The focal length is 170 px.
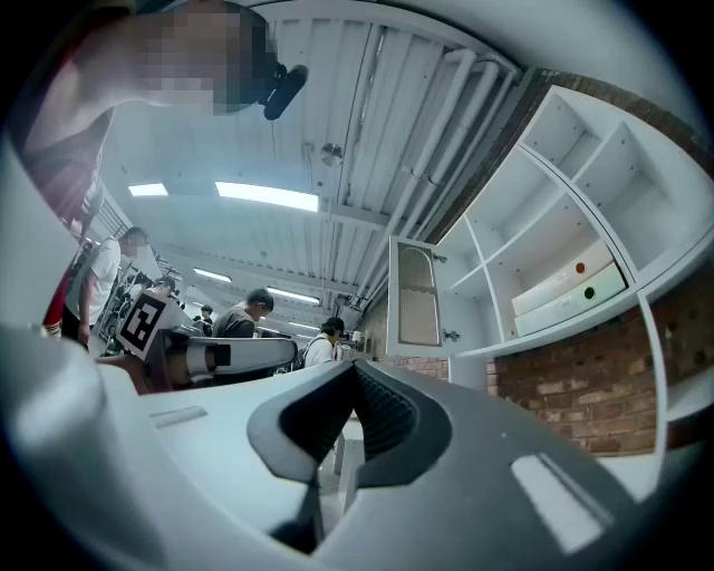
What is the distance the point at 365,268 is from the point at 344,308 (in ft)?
3.99

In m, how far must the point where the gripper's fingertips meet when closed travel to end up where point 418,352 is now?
0.64

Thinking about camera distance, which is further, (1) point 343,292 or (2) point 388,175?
(1) point 343,292

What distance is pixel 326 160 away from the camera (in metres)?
1.09

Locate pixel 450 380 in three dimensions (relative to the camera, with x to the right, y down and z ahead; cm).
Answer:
(38.9, 43.0, 60.7)

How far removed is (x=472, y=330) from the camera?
73.1cm

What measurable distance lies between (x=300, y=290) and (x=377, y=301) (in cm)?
171.0

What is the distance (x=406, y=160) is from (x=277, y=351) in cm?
177.8

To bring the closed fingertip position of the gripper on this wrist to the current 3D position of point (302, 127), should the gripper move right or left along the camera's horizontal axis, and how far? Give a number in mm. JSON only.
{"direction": "left", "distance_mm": 488}

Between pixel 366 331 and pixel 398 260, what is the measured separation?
2693mm

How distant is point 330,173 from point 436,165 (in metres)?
1.01

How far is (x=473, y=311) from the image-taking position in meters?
0.79

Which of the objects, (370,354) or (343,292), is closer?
(370,354)

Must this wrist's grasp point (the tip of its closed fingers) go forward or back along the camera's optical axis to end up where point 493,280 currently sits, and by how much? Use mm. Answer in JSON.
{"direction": "forward", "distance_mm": 430}

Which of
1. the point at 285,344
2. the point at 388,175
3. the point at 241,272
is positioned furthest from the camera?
the point at 241,272

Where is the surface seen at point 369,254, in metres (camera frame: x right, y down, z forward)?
(0.166, -0.386, 2.529)

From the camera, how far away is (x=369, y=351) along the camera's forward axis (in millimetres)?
2766

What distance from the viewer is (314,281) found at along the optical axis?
10.887 feet

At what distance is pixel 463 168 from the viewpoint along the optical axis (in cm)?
101.4

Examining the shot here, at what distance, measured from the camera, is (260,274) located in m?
3.14

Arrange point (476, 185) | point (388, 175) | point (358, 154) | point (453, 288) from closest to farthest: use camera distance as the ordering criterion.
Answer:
point (453, 288), point (476, 185), point (358, 154), point (388, 175)

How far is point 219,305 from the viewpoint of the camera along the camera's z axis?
3.83m

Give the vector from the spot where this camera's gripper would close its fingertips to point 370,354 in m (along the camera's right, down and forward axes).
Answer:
(0.205, 1.158, 2.520)

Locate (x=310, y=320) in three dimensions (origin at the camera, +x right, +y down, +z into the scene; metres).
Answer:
(-1.092, 0.918, 3.691)

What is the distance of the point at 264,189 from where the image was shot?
1361 millimetres

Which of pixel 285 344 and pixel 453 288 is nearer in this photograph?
pixel 285 344

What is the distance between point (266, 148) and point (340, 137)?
0.77m
